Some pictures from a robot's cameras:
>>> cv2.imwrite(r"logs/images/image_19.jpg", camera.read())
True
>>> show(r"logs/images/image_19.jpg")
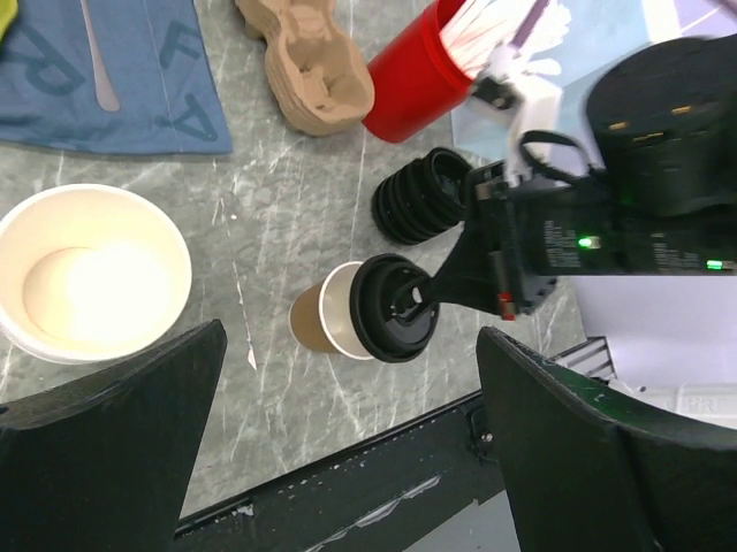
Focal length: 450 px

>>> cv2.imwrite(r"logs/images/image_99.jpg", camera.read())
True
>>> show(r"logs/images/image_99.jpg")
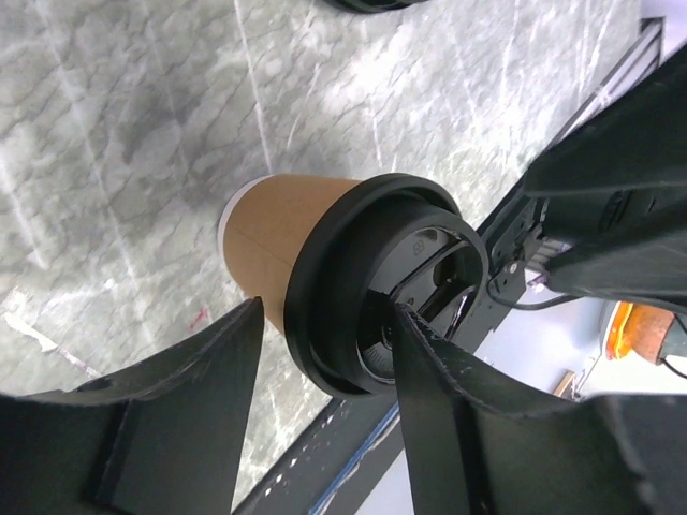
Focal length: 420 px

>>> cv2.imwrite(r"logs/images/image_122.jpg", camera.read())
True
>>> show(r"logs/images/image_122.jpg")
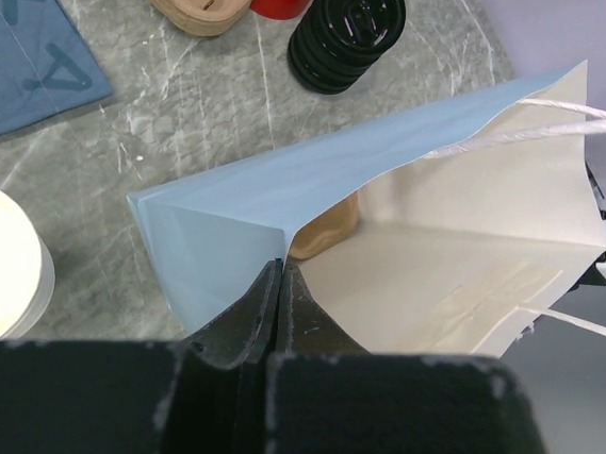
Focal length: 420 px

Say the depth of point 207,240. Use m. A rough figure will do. 0.20m.
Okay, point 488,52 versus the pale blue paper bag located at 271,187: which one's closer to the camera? The pale blue paper bag located at 271,187.
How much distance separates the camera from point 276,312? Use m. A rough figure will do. 0.10m.
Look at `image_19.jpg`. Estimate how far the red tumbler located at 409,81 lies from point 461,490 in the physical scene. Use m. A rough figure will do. 0.48m.
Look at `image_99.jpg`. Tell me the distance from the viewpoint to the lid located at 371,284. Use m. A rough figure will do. 0.14m.
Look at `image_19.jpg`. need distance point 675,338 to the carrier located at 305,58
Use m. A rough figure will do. 0.70m.
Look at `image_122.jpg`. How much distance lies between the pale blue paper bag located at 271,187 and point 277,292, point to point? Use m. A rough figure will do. 0.09m.
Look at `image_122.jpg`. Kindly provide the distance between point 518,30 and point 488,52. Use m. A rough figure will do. 0.09m.
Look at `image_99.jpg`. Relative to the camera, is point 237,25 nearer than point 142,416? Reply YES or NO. NO.
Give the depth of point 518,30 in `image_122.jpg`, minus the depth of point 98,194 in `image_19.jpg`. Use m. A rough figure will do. 0.45m.
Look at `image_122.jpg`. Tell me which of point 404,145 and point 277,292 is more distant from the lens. Point 404,145.
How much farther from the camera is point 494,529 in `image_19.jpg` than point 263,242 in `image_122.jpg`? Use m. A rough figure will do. 0.41m.
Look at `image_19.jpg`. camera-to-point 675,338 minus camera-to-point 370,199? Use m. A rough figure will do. 0.17m.
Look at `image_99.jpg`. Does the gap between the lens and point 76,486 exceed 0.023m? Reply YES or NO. YES.
